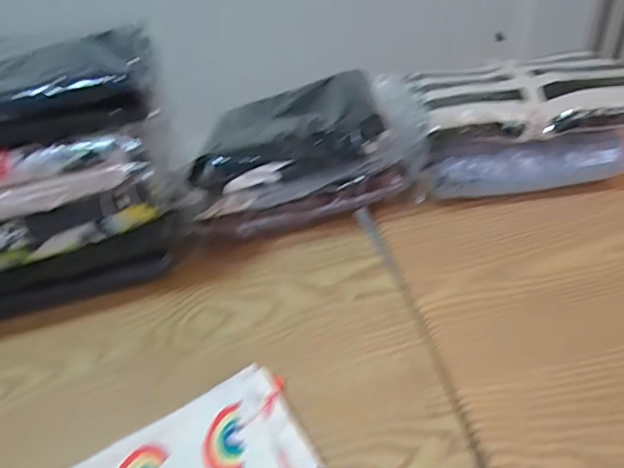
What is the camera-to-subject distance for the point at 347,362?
1.380 ft

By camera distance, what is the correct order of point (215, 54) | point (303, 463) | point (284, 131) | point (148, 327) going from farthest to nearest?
point (215, 54)
point (284, 131)
point (148, 327)
point (303, 463)

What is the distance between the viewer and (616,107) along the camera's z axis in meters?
0.482

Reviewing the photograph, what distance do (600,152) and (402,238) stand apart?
0.791 feet

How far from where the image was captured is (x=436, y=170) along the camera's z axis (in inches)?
20.94

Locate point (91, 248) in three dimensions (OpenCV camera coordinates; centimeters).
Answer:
(-22.1, 1.4, 48.4)

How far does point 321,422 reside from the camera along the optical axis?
37.9cm

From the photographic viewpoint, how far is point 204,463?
1.149ft

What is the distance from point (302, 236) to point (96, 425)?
0.899 feet

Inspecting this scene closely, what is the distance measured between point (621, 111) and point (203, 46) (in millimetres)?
950

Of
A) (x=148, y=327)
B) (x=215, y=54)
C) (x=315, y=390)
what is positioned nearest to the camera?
(x=315, y=390)

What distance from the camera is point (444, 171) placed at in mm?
531

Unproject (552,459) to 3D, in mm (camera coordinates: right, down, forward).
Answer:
(169, 158, 327)

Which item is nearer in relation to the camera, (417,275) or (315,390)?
(315,390)

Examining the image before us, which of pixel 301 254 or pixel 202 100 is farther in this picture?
pixel 202 100

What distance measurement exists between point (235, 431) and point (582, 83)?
49.2 cm

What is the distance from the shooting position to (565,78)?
1.668 ft

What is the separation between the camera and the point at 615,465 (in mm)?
319

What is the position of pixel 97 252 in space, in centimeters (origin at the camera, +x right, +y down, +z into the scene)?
(-21.7, 1.9, 48.9)

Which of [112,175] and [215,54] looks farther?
[215,54]

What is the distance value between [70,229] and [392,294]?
312mm

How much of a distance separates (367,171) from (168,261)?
0.238 meters

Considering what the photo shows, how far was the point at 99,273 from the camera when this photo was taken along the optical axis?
0.500 m
